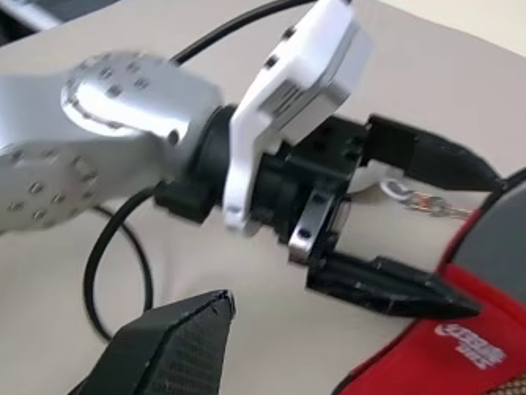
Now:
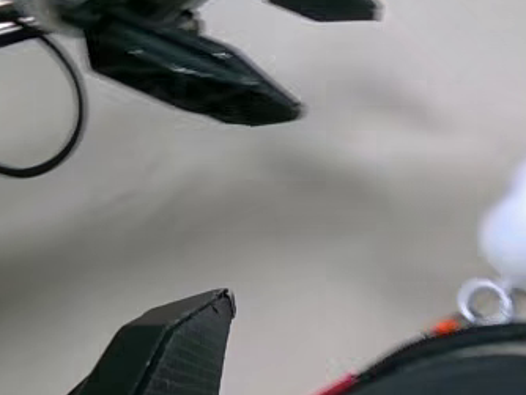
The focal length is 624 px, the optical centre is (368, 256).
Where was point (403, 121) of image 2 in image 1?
hidden
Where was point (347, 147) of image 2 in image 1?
hidden
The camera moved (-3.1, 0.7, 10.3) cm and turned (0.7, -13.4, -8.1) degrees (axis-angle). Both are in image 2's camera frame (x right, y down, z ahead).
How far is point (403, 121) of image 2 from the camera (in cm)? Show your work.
Same point in image 1: hidden, so can't triangulate
Depth ≈ 37.8 cm
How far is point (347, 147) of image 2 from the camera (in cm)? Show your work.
Same point in image 1: hidden, so can't triangulate
Depth ≈ 36.2 cm
